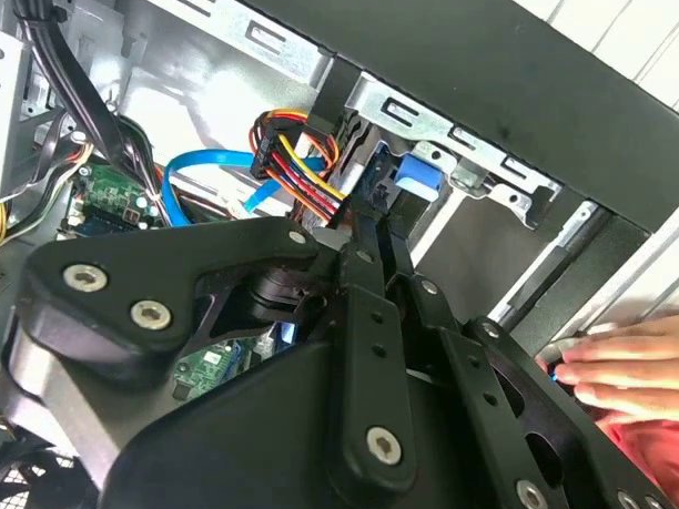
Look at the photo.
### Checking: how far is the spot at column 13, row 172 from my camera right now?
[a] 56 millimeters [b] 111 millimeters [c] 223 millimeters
c

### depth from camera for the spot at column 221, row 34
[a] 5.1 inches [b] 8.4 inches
a

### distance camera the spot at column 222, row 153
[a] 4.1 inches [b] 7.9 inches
b

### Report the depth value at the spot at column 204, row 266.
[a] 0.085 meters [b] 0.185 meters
a

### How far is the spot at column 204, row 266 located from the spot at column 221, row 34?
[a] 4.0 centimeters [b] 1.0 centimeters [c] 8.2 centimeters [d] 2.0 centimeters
c

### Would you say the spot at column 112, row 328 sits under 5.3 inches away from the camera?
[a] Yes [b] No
a

